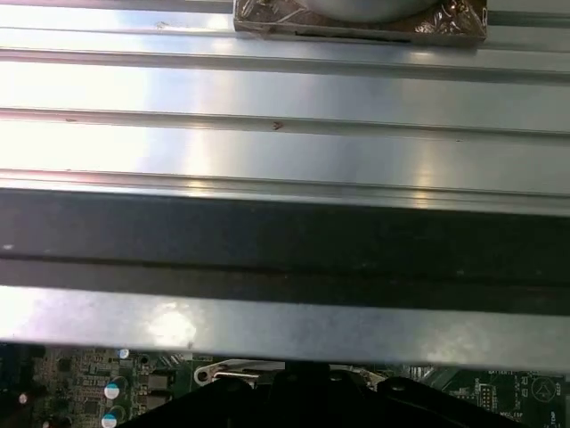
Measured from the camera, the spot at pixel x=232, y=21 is 22.9 centimetres away.
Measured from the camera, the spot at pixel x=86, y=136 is 22.6 centimetres away.
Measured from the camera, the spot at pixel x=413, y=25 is 21.8 centimetres away.
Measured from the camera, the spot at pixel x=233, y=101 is 22.6 centimetres away.
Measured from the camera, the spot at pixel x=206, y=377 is 18.4 centimetres away.
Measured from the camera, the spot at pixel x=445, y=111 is 22.4 centimetres away.
